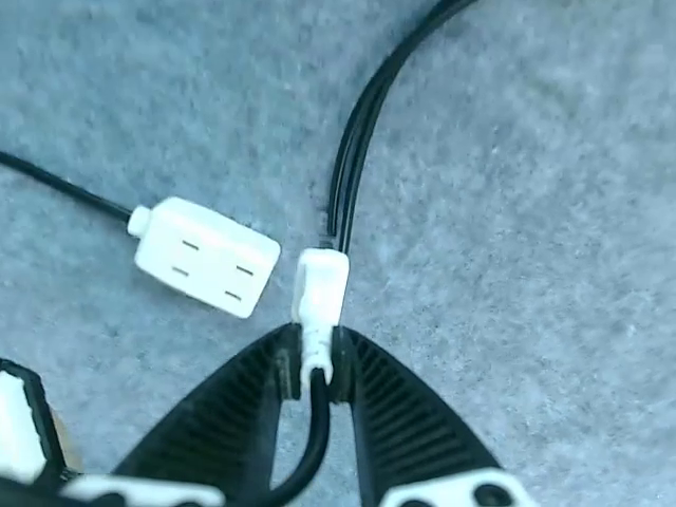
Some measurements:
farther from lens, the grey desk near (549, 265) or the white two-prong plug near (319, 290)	The grey desk
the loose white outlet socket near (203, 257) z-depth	7.2 inches
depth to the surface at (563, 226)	7.7 inches
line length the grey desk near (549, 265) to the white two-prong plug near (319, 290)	4.4 inches
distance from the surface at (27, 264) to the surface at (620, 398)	10.6 inches
